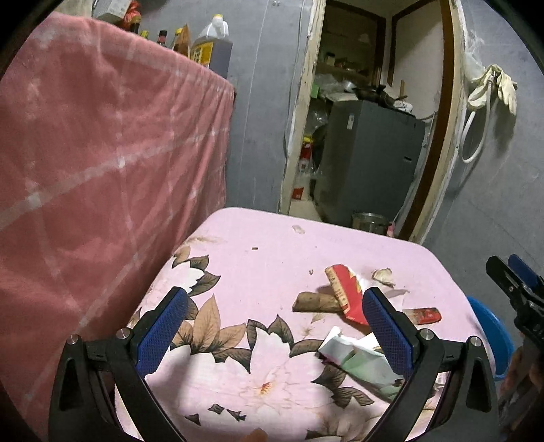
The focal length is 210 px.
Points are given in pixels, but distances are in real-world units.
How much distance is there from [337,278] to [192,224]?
28.5cm

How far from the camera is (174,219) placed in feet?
0.940

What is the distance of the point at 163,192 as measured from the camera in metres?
0.242

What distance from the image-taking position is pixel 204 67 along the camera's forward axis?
27.4 cm

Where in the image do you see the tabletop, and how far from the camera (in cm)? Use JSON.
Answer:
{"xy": [272, 251], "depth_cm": 27.5}

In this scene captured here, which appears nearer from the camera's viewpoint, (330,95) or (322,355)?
(322,355)

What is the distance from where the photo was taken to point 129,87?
12.5cm

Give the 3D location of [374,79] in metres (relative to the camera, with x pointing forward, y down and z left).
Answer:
(1.436, -1.431, -0.970)

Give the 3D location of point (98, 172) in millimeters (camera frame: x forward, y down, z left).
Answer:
(120, -46, 141)

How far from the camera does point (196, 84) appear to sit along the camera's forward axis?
263 mm

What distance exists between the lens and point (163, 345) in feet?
0.237

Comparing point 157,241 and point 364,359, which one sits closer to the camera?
point 364,359

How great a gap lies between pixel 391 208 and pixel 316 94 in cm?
114.3

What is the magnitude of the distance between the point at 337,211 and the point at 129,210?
1.169 m

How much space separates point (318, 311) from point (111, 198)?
0.226 meters

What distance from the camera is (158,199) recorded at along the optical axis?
0.231m

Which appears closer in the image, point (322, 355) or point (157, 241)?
point (322, 355)

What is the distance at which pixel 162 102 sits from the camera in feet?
0.622
